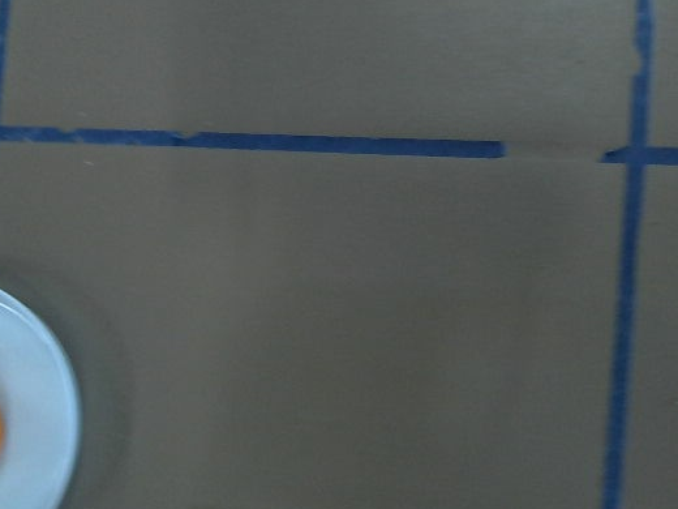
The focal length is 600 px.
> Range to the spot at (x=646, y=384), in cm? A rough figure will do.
About 33 cm.
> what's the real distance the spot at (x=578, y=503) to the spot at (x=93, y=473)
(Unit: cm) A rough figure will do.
About 29 cm, straight-line.
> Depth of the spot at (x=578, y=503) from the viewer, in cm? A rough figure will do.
Roughly 33 cm.
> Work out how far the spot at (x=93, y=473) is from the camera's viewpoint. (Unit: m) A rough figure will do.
About 0.38 m.
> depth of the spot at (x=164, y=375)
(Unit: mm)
371 mm from the camera.
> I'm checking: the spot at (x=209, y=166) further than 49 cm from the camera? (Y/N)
N.
